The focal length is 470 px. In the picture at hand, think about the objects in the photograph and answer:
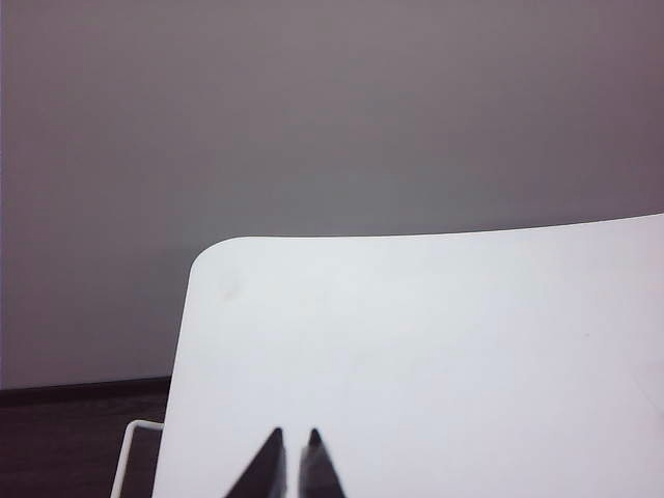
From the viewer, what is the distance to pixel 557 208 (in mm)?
922

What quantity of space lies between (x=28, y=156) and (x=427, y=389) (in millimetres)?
688

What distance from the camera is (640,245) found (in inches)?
18.04

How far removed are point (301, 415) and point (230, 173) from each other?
53.6cm

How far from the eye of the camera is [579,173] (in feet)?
2.872

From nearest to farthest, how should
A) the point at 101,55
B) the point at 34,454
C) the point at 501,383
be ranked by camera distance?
the point at 501,383, the point at 101,55, the point at 34,454

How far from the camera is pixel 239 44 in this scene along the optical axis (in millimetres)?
644

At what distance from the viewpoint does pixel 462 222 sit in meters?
0.920

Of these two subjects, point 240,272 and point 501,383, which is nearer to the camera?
point 501,383

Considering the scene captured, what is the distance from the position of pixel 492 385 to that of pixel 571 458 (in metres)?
0.063

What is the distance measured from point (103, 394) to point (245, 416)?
0.972m

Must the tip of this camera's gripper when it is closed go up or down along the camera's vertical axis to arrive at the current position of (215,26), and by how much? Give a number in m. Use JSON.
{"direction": "up", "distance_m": 0.334}

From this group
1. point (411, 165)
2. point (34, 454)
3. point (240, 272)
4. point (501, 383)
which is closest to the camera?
point (501, 383)

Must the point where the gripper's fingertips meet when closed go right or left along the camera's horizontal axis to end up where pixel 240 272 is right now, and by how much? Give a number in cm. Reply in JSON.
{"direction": "left", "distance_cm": 8.3}

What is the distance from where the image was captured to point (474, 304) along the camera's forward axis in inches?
15.61

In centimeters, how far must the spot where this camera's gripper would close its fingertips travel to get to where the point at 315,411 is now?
23.5

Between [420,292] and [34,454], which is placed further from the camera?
[34,454]

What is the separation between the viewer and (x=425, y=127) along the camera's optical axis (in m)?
0.774

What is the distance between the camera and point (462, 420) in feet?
1.021

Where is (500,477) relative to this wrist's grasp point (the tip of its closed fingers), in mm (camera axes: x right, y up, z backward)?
(104, -98, -187)

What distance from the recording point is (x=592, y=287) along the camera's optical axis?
0.412 meters

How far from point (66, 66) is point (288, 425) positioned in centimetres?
58.5

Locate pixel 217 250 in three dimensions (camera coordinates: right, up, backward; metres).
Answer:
(-0.119, 0.000, -0.455)

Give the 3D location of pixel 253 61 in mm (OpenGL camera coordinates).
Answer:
(-122, 264, -663)

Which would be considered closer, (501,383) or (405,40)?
(501,383)

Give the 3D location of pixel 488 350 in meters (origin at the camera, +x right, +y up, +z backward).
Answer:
(0.111, -0.076, -0.357)

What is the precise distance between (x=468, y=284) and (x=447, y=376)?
0.104 m
